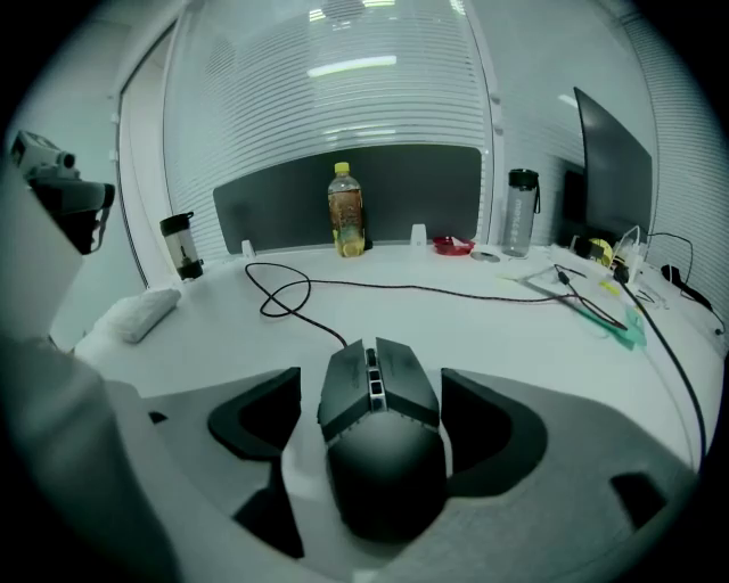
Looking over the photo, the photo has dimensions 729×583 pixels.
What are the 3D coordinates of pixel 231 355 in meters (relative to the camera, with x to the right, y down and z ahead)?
(-0.143, 0.074, 0.147)

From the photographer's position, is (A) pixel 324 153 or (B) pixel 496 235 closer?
(A) pixel 324 153

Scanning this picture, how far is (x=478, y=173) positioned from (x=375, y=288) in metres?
0.40

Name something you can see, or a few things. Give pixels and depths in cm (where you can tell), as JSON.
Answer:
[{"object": "mouse cable", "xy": [289, 311]}, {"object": "black computer mouse", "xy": [383, 456]}, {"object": "yellow-capped bottle", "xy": [345, 211], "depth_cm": 34.6}]

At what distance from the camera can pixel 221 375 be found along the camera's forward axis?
125mm

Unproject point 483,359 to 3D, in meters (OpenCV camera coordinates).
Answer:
(0.103, 0.064, 0.126)

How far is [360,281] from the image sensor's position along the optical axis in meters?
0.28

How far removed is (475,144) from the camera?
0.33 metres

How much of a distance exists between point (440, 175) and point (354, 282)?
34.1cm

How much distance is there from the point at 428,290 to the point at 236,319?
0.912 ft

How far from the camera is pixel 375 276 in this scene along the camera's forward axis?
294 mm

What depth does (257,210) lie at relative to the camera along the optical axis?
0.45 m

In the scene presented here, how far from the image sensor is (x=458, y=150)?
321mm

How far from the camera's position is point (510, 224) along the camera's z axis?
321mm

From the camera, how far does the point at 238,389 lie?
0.217ft

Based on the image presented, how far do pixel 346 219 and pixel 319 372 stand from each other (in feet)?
1.02

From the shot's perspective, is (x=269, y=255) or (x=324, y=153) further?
(x=269, y=255)

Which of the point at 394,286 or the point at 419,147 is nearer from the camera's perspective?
the point at 394,286
